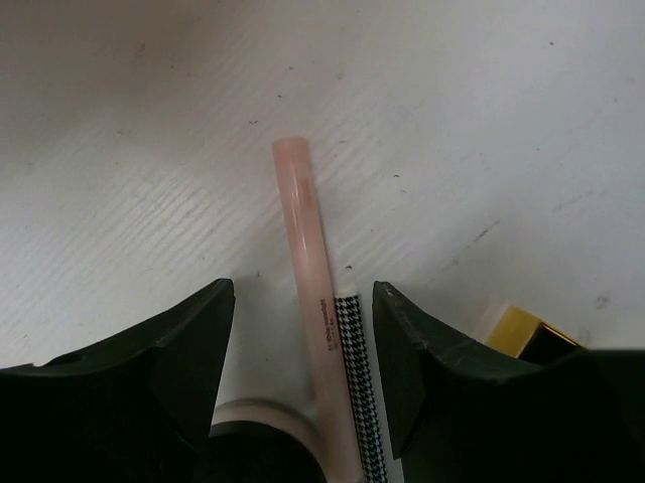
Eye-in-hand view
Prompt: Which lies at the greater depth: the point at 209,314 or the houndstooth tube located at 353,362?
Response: The houndstooth tube located at 353,362 is farther.

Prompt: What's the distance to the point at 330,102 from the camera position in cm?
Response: Estimated at 14.9 cm.

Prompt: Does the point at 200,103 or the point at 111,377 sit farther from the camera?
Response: That's the point at 200,103.

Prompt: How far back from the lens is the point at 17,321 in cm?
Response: It's about 16.1 cm away.

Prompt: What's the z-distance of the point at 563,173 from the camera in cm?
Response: Around 14.5 cm.

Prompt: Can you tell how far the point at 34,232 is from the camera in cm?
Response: I'd say 15.8 cm.

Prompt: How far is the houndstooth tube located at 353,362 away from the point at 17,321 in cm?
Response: Looks like 13.8 cm.

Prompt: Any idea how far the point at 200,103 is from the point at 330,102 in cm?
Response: Roughly 5.0 cm.

